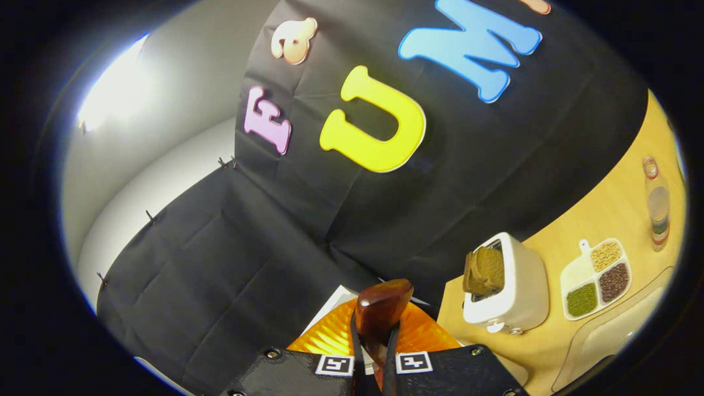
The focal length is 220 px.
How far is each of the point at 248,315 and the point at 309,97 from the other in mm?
1081

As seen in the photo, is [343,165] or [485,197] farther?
[343,165]

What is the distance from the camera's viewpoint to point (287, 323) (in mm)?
808

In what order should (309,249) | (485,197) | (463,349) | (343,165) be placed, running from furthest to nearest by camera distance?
(309,249), (343,165), (485,197), (463,349)

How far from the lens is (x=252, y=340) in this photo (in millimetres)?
701

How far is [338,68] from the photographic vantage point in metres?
0.517

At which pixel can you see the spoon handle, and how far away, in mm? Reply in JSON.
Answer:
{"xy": [380, 315], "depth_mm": 85}

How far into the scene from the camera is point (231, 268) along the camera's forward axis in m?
0.874

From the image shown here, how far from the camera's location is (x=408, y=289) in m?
0.089

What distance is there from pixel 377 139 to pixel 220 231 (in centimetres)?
94.0

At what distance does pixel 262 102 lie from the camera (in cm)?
74.0

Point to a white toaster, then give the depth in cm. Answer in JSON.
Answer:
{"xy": [508, 286], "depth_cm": 25.7}

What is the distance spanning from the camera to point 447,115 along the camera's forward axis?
1.450 ft

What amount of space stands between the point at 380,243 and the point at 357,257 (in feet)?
0.452

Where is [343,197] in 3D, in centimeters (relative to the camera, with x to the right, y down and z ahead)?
(-3.1, -0.4, 75.4)

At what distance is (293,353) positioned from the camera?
0.061m

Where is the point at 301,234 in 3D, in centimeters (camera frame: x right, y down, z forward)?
(-22.1, 17.6, 88.8)

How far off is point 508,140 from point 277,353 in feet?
1.856

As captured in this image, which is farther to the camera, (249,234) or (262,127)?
(249,234)
